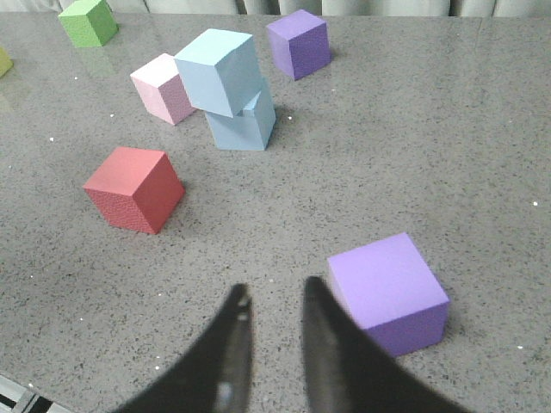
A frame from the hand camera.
Q1. please estimate depth for the spot at (292, 87)
I need it in inches.
A1. 22.6 inches

Q2. please estimate depth for the spot at (445, 381)
I need it in inches.
A2. 11.6 inches

Q3. please estimate depth for the spot at (300, 215)
I need it in inches.
A3. 16.5 inches

Q4. please estimate depth for the spot at (262, 16)
I need it in inches.
A4. 28.9 inches

Q5. please estimate depth for the spot at (227, 188)
I need it in inches.
A5. 18.2 inches

Q6. please estimate depth for the spot at (307, 364)
I need it in inches.
A6. 4.0 inches

Q7. What depth would a depth sensor at the camera report for the spot at (182, 33) in inches?
A7. 29.4 inches

Q8. What's the straight distance from the spot at (227, 188) over to the spot at (262, 16) in inches?
A8. 16.0 inches

